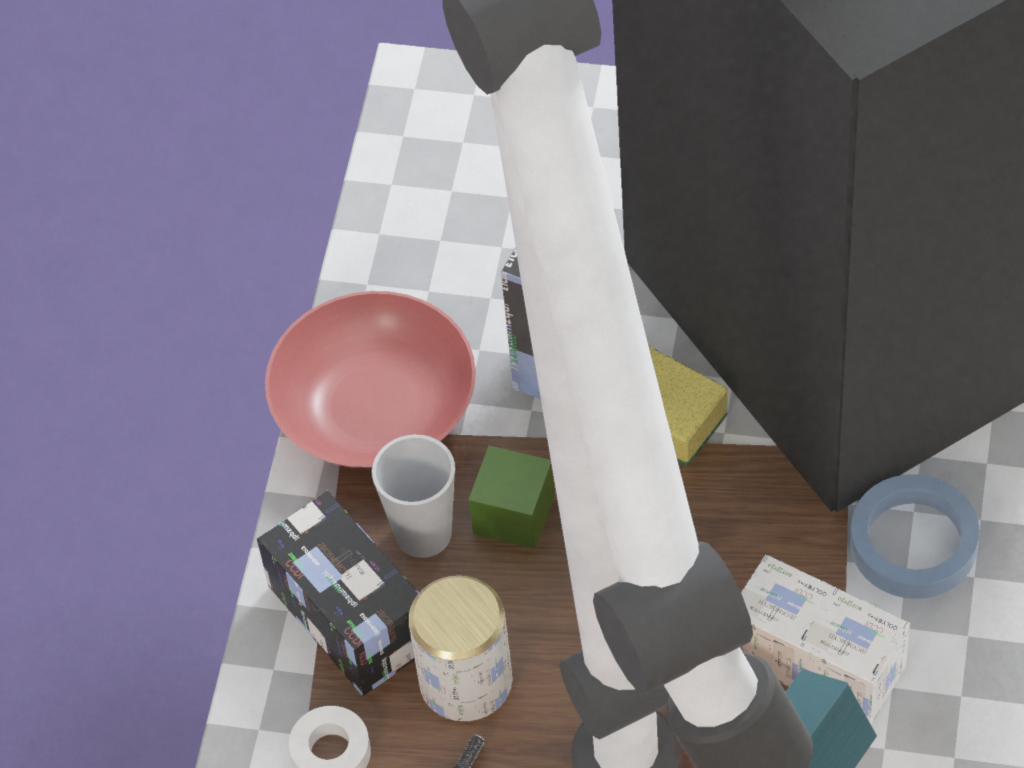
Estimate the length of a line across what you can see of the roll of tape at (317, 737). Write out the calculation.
Physical size ≈ 6.1 cm
Edges: (290, 737), (367, 737)
Size in pixels = 367 - 290 = 77 px
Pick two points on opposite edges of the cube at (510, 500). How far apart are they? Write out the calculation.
Physical size ≈ 7.5 cm
Edges: (500, 540), (522, 453)
Size in pixels = √((522 - 500)² + (540 - 453)²) = 90 px
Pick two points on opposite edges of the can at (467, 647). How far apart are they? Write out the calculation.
Physical size ≈ 7.1 cm
Edges: (414, 654), (507, 642)
Size in pixels = √((507 - 414)² + (654 - 642)²) = 94 px
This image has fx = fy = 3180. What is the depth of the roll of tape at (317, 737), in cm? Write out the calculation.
Depth = focal length × physical size / size in pixels = 3180 × 6.1 / 77 = 251.9 cm
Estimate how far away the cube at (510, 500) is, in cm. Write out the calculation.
Depth = focal length × physical size / size in pixels = 3180 × 7.5 / 90 = 265.0 cm
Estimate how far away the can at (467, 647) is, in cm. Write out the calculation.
Depth = focal length × physical size / size in pixels = 3180 × 7.1 / 94 = 240.2 cm
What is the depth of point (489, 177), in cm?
281.3
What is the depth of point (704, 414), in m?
2.613
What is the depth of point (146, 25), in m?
3.870
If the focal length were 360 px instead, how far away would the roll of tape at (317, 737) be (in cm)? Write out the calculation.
Depth = focal length × physical size / size in pixels = 360 × 6.1 / 77 = 28.5 cm
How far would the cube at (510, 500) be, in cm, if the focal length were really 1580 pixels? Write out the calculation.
Depth = focal length × physical size / size in pixels = 1580 × 7.5 / 90 = 131.7 cm
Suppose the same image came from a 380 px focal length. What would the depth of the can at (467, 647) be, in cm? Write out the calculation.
Depth = focal length × physical size / size in pixels = 380 × 7.1 / 94 = 28.7 cm
